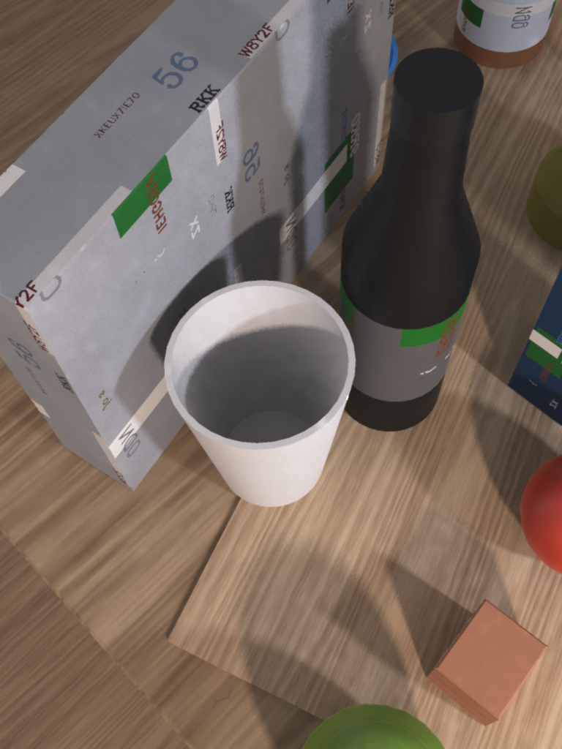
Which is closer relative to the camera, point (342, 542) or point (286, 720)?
point (286, 720)

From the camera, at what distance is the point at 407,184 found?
311 millimetres

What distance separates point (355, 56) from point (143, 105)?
0.150m

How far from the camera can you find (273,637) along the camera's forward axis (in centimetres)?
42.6

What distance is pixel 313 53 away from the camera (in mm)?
394

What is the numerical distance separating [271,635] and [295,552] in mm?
44

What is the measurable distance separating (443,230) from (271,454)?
0.117 metres

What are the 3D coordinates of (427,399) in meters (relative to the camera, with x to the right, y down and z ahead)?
(0.079, 0.013, 0.450)

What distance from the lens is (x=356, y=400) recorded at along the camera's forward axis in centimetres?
45.6

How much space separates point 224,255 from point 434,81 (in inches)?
6.37

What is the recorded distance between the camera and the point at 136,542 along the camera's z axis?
0.454 m

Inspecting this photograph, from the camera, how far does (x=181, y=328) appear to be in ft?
1.240

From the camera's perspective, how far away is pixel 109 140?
0.330 meters

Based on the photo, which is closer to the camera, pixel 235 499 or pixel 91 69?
pixel 235 499

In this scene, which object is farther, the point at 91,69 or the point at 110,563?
the point at 91,69

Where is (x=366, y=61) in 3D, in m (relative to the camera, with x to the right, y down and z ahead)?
(0.047, -0.170, 0.456)

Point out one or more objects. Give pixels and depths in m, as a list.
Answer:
- cup (262, 385): 0.457 m
- block (487, 663): 0.382 m

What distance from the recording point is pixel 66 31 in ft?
5.295
